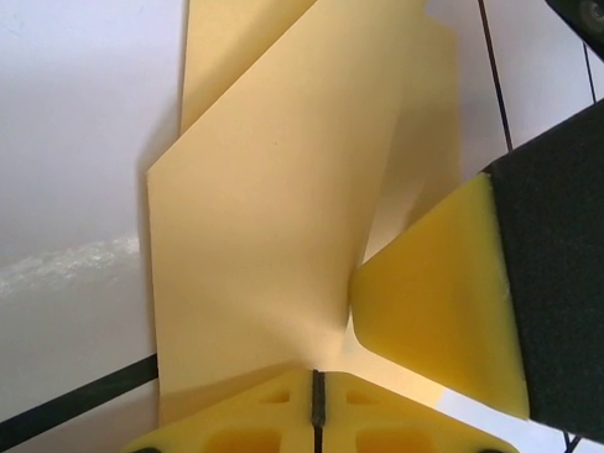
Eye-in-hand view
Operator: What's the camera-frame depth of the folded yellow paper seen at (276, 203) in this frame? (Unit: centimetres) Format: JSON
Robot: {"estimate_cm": 10.2}
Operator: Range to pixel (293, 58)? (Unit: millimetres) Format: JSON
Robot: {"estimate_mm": 108}
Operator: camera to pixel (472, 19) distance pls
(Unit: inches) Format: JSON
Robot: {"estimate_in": 6.5}
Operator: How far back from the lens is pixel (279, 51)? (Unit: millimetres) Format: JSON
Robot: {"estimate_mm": 105}
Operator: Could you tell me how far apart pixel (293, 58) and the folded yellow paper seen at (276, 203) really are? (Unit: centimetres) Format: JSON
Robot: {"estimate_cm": 3.3}
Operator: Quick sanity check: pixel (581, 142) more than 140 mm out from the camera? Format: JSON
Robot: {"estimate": false}
